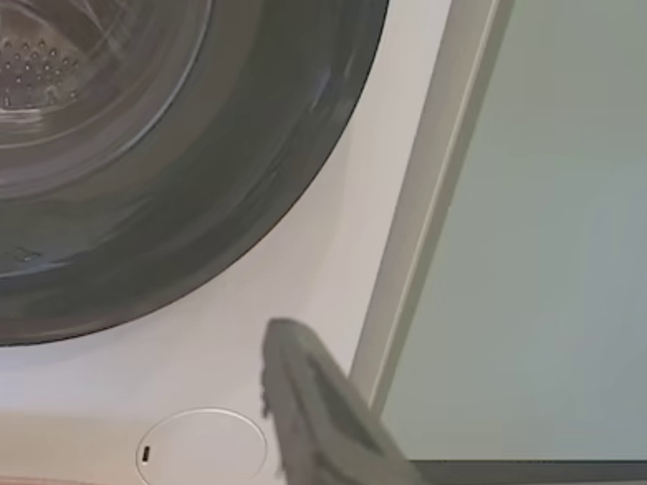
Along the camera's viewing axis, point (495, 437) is 0.775 m out.
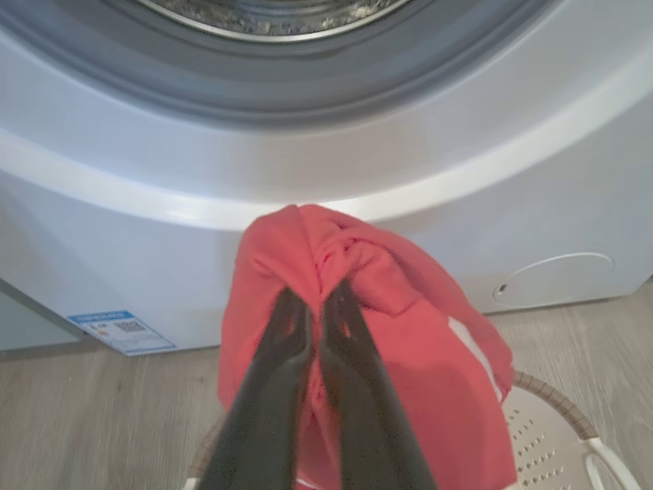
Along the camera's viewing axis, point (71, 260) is 0.325 m out.
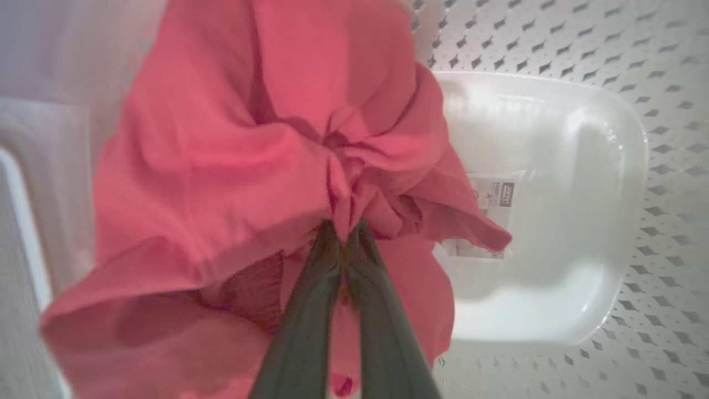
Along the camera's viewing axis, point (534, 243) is 0.197 m out.
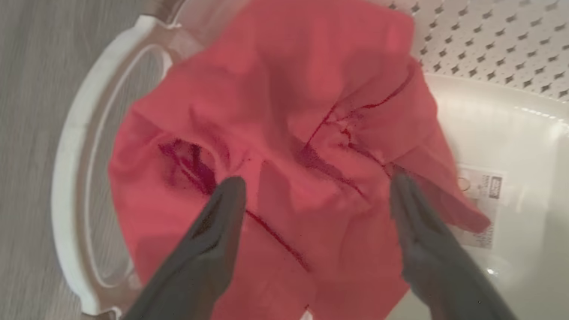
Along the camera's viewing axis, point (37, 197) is 0.376 m out.
